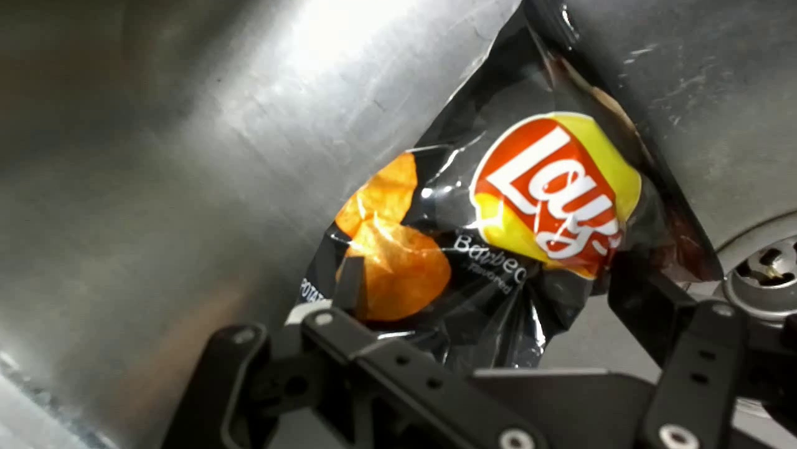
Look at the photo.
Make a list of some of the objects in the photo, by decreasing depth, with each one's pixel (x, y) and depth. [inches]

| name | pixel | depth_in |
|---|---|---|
| metal sink drain strainer | [764, 285] | 8.8 |
| stainless steel sink | [173, 173] | 7.3 |

